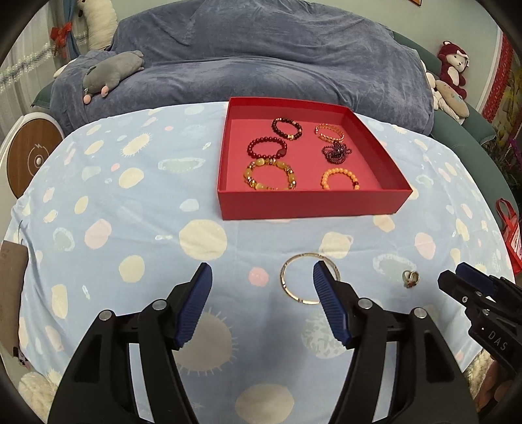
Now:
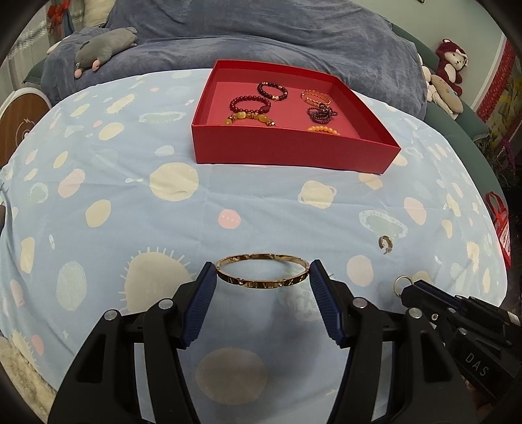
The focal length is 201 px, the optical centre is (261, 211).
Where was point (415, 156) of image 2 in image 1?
[426, 184]
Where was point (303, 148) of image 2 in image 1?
[322, 204]
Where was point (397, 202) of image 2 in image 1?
[408, 240]
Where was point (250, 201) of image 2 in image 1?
[276, 258]
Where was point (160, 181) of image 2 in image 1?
[190, 239]
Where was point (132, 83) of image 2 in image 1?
[145, 119]
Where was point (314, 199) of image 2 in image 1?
[332, 251]
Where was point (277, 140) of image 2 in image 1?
[298, 200]
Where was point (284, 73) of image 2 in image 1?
[297, 108]
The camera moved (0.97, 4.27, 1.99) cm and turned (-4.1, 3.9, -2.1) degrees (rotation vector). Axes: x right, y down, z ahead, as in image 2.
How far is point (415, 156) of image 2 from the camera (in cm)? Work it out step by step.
Match in image 1: (426, 184)
Lens distortion: too large to triangulate
Depth by eye ≈ 29.5 cm
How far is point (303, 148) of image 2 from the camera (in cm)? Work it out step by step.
Match in image 1: (322, 204)
Lens distortion: small
Corrected for the turn = (322, 204) rotated by (4.1, -3.9, 2.1) degrees = (308, 192)
Parallax in y = 192 − 148 = 44 px
Pixels from centre = 192 − 211 = -19 px
Depth = (focal length × move down − pixels from centre × move ahead) / parallax = (201 × 4.27 − (-19) × 1.99) / 44 = (858.27 − (-37.81)) / 44 = 896.08 / 44 = 20.4 cm
